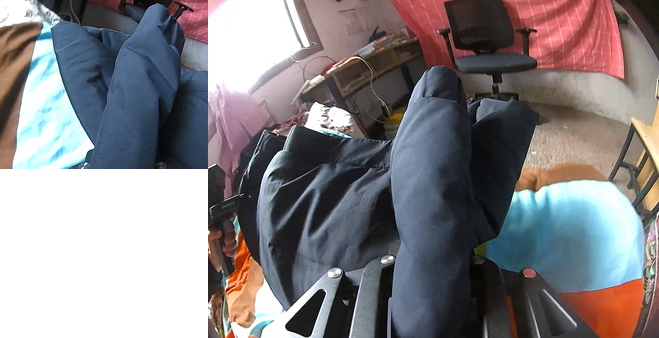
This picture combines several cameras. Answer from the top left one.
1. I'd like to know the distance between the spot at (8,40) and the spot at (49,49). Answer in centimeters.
Looks like 10.2 cm.
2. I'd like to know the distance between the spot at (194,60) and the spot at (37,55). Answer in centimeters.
Looks like 196.8 cm.
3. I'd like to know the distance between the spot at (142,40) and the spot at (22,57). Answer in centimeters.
Looks like 24.3 cm.
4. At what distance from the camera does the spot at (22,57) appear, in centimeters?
It's roughly 28.2 cm from the lens.
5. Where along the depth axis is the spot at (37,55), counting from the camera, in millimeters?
293 mm.
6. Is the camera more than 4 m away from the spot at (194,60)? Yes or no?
no
